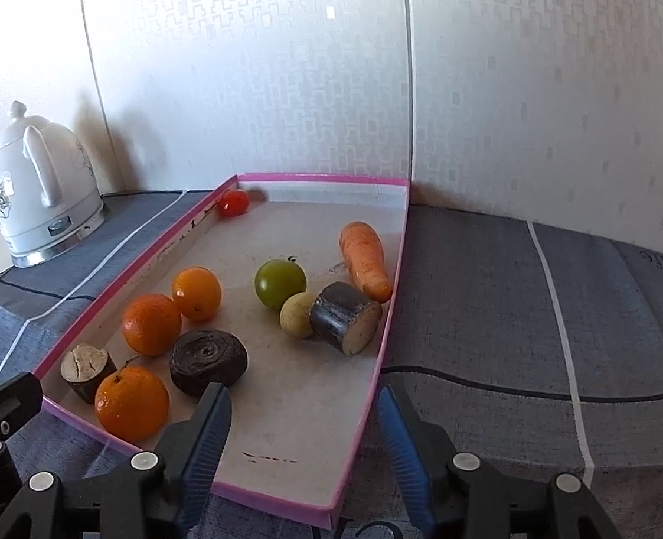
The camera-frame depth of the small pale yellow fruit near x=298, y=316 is 205 mm.
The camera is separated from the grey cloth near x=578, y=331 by 205 mm.
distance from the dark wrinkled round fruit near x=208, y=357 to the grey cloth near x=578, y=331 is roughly 236 mm
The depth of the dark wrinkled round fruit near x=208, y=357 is 177 mm.
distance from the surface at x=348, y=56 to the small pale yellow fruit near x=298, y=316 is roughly 239 mm
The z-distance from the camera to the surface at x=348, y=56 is 290 mm.
